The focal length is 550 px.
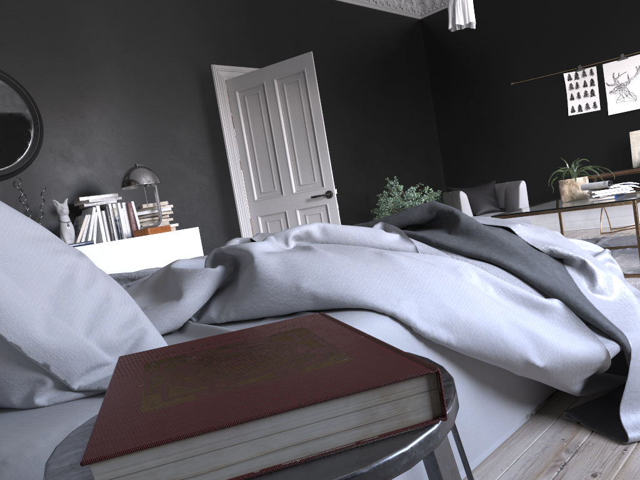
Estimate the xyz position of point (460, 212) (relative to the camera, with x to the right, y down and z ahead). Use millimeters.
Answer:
(503, -139, 1986)

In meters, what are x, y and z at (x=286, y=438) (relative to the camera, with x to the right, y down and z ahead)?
(-0.03, 0.14, 0.42)

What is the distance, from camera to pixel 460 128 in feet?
27.9

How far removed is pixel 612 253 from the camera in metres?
5.13

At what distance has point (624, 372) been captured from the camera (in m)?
2.06

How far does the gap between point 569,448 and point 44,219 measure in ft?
13.8

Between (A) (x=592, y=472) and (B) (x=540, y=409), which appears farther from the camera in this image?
(B) (x=540, y=409)

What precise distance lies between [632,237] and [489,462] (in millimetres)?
5160

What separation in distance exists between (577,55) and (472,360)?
6.85 meters

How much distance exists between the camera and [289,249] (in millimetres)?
1719

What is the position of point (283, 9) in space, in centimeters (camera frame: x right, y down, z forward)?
(-43, -287, 658)

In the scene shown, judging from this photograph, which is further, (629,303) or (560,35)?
(560,35)

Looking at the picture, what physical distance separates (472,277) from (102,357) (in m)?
1.08

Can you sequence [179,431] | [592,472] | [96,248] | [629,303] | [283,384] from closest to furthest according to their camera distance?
[179,431]
[283,384]
[592,472]
[629,303]
[96,248]

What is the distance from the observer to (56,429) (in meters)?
0.90

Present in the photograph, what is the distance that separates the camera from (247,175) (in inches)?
234

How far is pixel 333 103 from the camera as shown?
710 centimetres

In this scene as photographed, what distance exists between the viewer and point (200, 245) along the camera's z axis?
15.7 ft

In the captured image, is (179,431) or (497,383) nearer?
(179,431)

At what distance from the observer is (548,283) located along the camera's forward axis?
5.77 feet

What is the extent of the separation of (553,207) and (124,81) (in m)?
3.91

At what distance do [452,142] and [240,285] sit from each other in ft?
25.2

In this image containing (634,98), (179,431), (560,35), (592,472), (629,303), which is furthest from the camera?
(560,35)
